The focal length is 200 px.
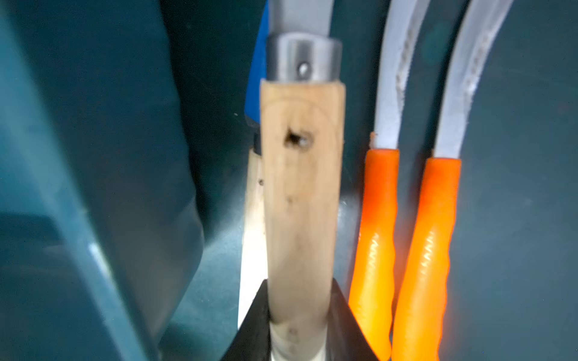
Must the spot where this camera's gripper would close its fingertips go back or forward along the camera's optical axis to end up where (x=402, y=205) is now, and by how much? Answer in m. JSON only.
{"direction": "forward", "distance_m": 0.023}

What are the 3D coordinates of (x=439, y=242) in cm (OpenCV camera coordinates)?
(7.8, 3.2, 10.6)

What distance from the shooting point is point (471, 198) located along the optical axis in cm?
11.2

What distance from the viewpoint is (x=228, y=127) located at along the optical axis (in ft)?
0.354

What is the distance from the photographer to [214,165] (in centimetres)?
11.6

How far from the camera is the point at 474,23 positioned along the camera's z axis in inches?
3.24

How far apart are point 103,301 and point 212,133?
78 mm

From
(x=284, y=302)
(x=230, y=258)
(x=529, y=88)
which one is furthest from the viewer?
(x=230, y=258)

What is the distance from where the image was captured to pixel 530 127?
96mm

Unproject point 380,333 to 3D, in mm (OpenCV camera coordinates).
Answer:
(55, 91, 127)

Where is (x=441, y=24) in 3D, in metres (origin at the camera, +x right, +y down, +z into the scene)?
(0.064, -0.061, 0.086)

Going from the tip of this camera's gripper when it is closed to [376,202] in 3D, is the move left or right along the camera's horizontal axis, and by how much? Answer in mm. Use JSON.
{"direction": "right", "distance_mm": 43}

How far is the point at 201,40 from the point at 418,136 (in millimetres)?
115

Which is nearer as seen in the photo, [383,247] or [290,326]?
[290,326]

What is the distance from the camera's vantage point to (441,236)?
105mm

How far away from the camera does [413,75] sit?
9.4 cm

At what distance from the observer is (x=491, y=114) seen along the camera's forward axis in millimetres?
96

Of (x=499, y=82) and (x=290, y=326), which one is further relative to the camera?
(x=499, y=82)

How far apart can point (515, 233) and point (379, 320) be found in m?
0.092

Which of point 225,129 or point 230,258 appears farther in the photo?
point 230,258

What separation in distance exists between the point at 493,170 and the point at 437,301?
0.241 ft

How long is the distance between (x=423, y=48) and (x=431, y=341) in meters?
0.152

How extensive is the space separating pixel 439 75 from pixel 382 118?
0.031 metres

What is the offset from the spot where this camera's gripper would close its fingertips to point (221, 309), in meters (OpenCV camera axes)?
(-0.058, 0.050, 0.070)

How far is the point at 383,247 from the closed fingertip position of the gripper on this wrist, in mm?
53

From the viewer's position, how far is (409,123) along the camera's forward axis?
101 mm

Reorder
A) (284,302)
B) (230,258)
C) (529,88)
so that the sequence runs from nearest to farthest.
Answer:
(284,302), (529,88), (230,258)
